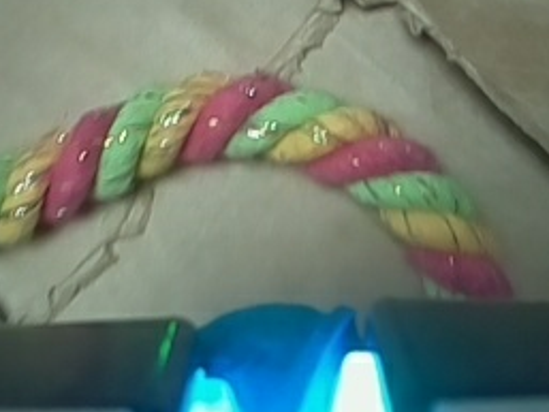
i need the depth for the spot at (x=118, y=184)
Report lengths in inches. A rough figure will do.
6
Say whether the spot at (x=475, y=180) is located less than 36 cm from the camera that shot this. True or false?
True.
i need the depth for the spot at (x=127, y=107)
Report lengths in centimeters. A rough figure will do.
14
